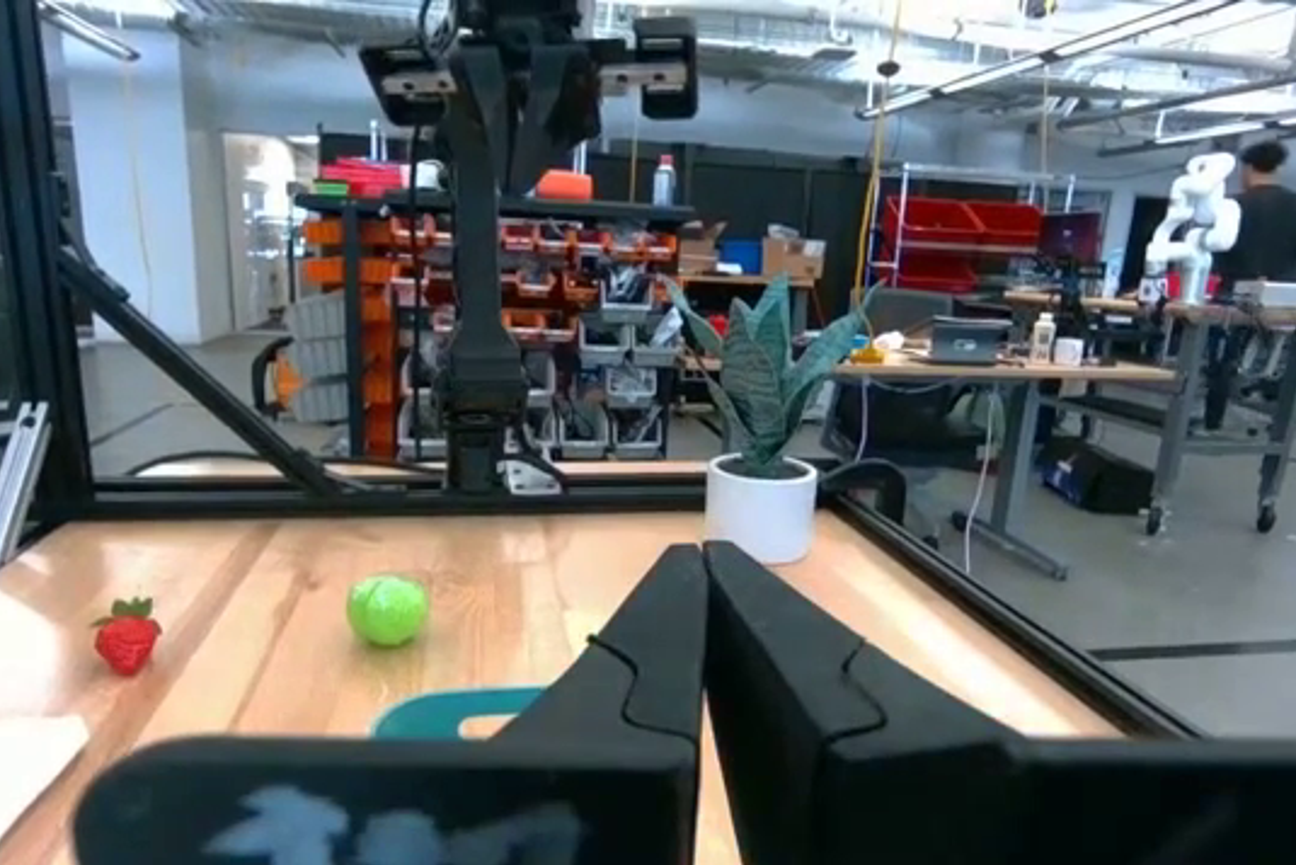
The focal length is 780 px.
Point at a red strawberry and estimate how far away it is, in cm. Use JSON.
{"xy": [129, 631], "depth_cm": 46.4}
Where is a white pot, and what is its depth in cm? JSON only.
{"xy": [759, 510], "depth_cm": 65.8}
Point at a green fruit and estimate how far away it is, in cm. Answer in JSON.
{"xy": [388, 602], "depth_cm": 49.5}
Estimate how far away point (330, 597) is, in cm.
57.1
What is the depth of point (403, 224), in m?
2.41
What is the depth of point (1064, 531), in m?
3.35
